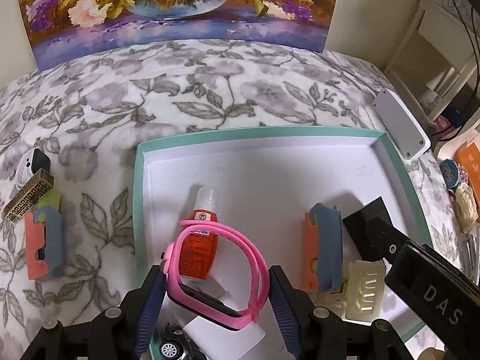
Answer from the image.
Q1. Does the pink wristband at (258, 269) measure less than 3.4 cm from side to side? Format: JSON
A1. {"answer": false}

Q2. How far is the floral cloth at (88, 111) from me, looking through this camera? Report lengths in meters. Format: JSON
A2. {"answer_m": 0.232}

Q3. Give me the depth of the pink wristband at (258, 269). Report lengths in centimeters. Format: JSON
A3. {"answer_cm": 11.5}

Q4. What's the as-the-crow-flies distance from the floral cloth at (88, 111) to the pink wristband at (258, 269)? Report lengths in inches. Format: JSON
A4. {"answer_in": 10.8}

